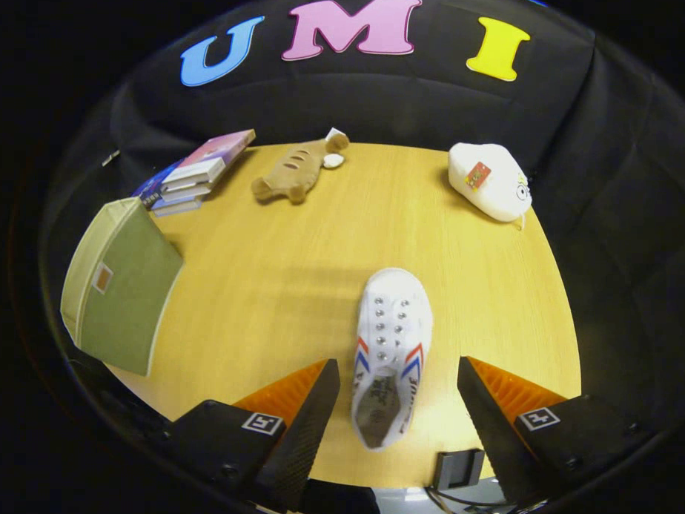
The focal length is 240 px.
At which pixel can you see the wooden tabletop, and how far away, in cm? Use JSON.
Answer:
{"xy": [275, 287], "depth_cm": 34.4}

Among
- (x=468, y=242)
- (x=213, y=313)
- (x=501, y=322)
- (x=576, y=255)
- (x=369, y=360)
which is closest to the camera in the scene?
(x=369, y=360)

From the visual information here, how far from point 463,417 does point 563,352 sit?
192 mm

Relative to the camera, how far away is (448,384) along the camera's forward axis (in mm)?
226

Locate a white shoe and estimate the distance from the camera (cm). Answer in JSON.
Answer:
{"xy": [391, 354], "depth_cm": 21.8}

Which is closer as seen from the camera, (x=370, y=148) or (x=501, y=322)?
(x=501, y=322)

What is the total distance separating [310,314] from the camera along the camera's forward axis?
311 mm

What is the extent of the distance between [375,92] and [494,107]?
0.355 metres

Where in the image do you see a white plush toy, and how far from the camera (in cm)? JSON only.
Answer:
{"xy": [491, 181], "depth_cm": 32.6}

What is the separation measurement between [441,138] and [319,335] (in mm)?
705

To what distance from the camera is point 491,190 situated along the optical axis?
337 millimetres

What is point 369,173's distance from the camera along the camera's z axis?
52.9 cm

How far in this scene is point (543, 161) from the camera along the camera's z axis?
583mm

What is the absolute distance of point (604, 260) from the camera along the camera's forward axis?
367mm

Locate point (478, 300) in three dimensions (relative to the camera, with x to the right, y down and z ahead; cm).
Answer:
(18.7, 7.0, 29.5)

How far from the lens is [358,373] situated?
214 millimetres

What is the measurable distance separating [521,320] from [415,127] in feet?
2.145

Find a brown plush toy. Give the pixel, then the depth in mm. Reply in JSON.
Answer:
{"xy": [297, 169], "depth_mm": 450}

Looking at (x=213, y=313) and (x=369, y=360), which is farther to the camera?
(x=213, y=313)

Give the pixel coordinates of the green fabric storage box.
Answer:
(121,287)

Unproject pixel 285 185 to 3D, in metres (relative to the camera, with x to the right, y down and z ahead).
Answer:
(-0.114, -0.156, 0.443)

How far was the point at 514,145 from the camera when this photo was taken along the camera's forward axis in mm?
573
